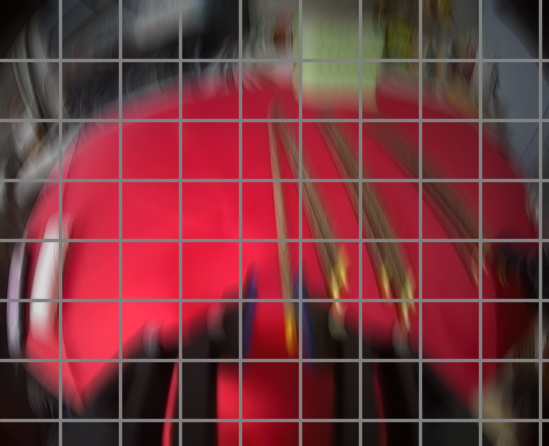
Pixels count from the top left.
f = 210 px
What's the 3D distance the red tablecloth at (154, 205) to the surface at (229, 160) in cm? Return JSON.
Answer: {"value_cm": 8.6}
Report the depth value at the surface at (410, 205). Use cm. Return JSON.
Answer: {"value_cm": 16.0}
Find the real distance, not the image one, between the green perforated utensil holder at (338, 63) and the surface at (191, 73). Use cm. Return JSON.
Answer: {"value_cm": 39.1}
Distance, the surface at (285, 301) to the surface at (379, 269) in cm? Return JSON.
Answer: {"value_cm": 6.6}
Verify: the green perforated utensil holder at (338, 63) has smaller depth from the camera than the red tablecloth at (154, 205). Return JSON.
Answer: {"value": false}
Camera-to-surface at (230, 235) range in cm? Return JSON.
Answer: {"value_cm": 15.3}
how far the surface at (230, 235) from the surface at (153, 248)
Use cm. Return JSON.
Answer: {"value_cm": 6.6}
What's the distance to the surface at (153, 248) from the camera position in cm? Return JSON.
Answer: {"value_cm": 15.0}
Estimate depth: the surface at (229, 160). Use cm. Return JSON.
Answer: {"value_cm": 19.7}
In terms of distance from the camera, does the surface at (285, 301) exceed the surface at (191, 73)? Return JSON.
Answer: {"value": false}
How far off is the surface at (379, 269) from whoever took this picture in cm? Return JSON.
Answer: {"value_cm": 12.8}
